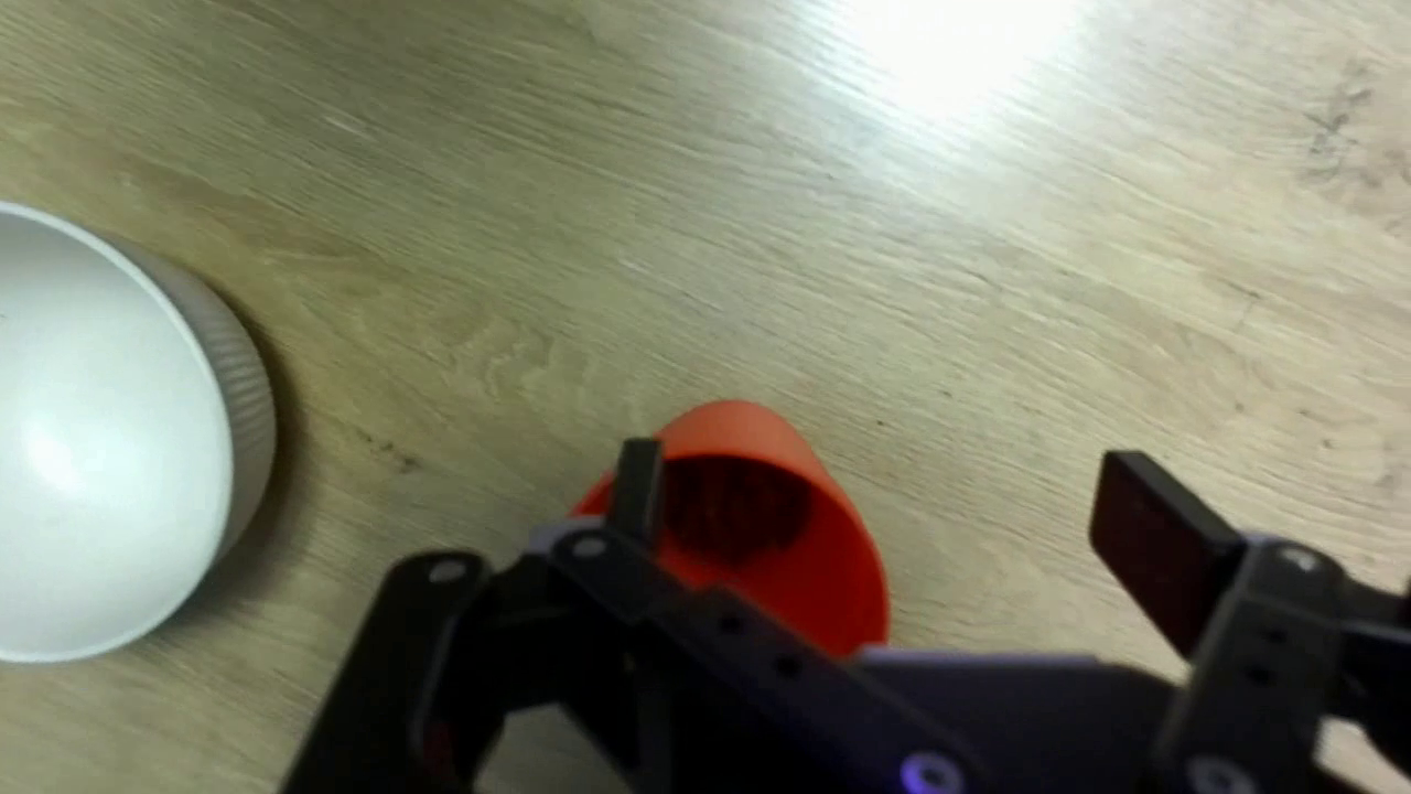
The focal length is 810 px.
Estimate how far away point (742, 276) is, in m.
0.289
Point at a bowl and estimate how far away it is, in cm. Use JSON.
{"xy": [111, 442], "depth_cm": 31.1}
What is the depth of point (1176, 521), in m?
0.130
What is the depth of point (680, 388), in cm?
29.8
